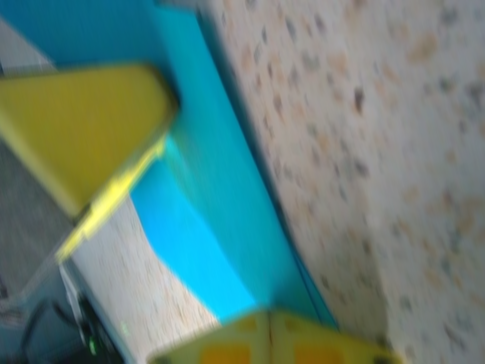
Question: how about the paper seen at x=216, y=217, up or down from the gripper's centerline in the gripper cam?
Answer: Up

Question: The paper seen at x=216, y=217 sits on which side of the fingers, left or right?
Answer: Left

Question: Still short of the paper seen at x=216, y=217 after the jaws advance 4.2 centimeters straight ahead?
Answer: No

